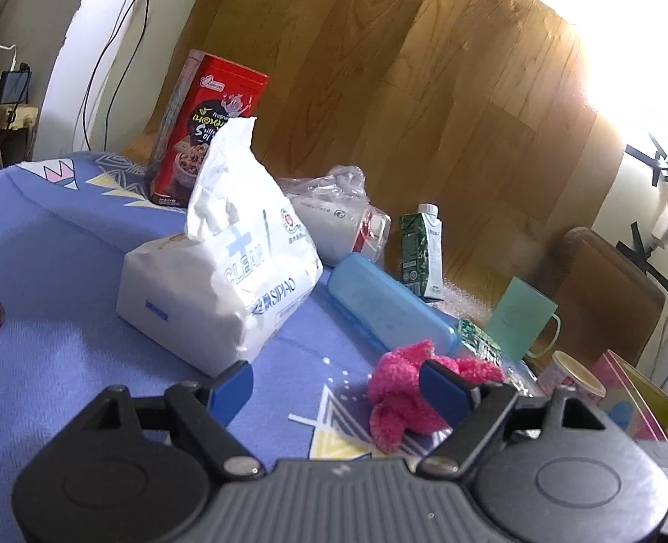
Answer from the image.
The distance between the camera and the spot at 290,451 comes out to 149 mm.
distance from the blue cloth located at 62,257 to the blue case located at 391,307 is roughly 267 mm
The distance between the camera and the blue cloth located at 62,257 comes out to 188 mm.
